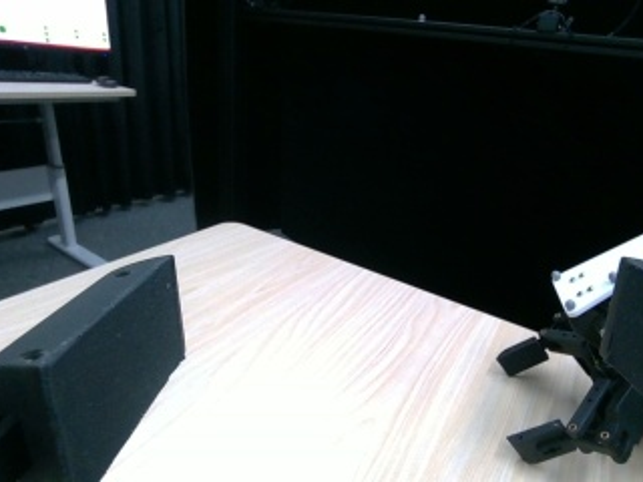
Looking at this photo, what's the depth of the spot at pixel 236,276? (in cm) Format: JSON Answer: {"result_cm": 52.3}
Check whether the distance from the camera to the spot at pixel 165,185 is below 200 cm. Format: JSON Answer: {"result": false}
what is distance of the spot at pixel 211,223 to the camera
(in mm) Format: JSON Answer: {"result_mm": 1808}
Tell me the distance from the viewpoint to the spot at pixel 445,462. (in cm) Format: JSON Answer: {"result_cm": 30.3}
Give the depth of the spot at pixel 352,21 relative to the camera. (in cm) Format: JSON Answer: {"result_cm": 126.6}
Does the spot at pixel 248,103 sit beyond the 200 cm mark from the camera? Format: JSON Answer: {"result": false}
